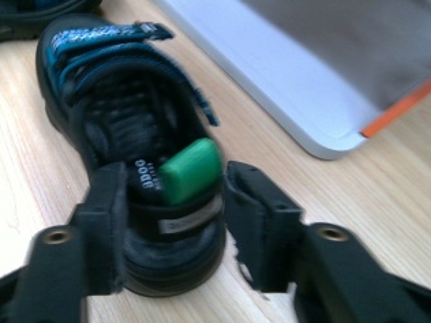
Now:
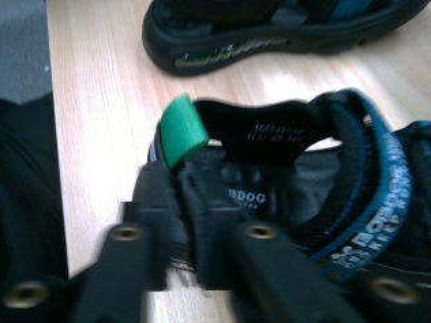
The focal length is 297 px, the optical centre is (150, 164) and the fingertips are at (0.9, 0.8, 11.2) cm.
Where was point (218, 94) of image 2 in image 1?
out of view
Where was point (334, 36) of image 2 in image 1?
[47, 20]
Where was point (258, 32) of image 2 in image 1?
out of view
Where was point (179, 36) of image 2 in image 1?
out of view
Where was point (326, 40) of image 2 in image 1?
[42, 25]
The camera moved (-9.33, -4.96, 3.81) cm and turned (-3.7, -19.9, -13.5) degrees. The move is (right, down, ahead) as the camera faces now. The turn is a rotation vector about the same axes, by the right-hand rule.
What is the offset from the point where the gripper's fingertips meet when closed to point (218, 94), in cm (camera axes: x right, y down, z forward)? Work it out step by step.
In image 1: out of view, so can't triangulate
Depth ~ 21.6 cm
Right of the camera = (x - centre x) * depth / focal length = (218 - 150) * 21.6 / 297 = 4.9 cm
Down from the camera = (y - centre y) * depth / focal length = (94 - 164) * 21.6 / 297 = -5.1 cm
From the fingertips = (right, down, depth) - fingertips = (4.9, -5.1, 21.6) - (0.9, 0.8, 11.2) = (4.0, -5.9, 10.4) cm
Between the fingers? no
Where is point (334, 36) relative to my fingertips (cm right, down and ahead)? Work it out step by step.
In image 1: (47, 20)
Lens distortion: small
With the camera's turn undone = (47, 20) rotated by (3.7, 19.9, 13.5) degrees = (189, -7)
Disparity in x = 189 - 334 = -145 px
Pixels from centre = 189 - 150 = 39 px
Depth = (focal length * move right - pixels from centre * move ahead) / disparity = (297 * (-9.33) - 39 * 3.81) / (-145) = (-2771.01 - 148.59) / (-145) = -2919.6 / (-145) = 20.1 cm
Right of the camera ~ 12.6 cm
Down from the camera ~ -8.8 cm
From the fingertips = (right, down, depth) - fingertips = (12.6, -8.8, 20.1) - (0.9, 0.8, 11.2) = (11.7, -9.6, 8.9) cm
Between the fingers? no
